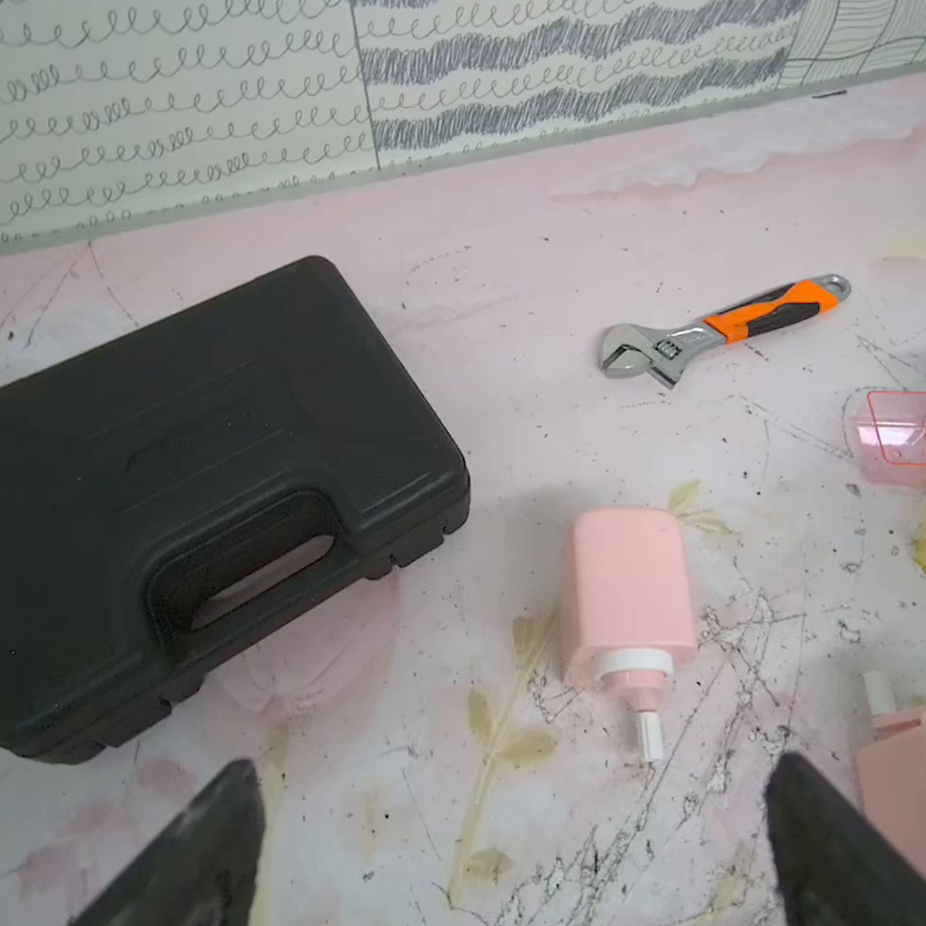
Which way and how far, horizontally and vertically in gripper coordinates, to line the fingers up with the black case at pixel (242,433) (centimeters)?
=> 14 cm left, then 6 cm down.
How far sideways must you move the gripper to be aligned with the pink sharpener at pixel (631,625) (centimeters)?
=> 5 cm right.
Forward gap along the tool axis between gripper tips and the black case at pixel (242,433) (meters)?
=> 0.23 m.
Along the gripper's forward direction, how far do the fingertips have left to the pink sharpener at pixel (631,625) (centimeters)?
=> 14 cm.
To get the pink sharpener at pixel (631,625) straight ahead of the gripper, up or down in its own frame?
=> Down.
